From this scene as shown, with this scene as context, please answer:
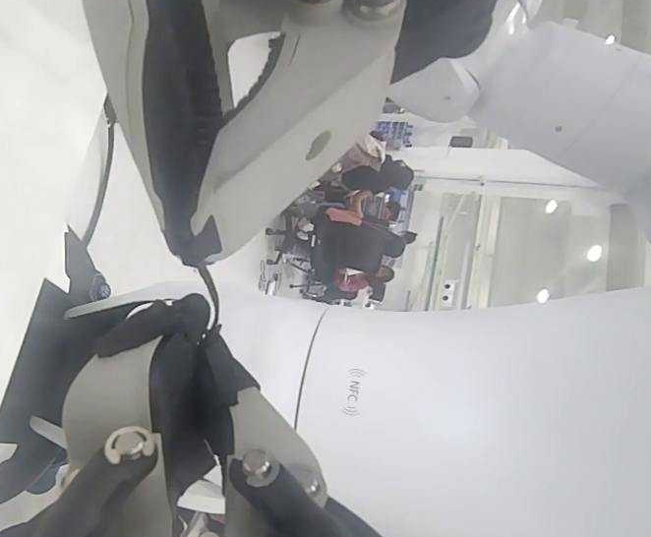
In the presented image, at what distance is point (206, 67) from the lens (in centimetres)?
8.9

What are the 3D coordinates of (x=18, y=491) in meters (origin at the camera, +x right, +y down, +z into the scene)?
(-0.620, 0.451, 0.708)

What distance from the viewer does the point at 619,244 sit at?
15.226 feet

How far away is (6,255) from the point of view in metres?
0.274

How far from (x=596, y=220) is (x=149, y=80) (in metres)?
5.399

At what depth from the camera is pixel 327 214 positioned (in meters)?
3.885

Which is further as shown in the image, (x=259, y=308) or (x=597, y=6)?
(x=597, y=6)

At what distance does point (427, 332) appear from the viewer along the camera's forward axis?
0.387m

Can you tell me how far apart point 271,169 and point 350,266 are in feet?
12.968

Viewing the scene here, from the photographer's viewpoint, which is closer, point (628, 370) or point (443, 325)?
point (628, 370)

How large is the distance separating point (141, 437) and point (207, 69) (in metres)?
0.074

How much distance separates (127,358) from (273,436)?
0.143 ft

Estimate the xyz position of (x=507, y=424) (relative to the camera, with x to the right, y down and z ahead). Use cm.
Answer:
(12.1, 11.3, 33.6)

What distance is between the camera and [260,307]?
16.04 inches

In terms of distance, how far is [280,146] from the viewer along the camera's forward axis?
3.32 inches

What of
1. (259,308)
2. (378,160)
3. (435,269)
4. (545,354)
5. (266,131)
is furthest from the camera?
(435,269)

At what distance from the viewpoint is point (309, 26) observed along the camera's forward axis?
0.297 ft
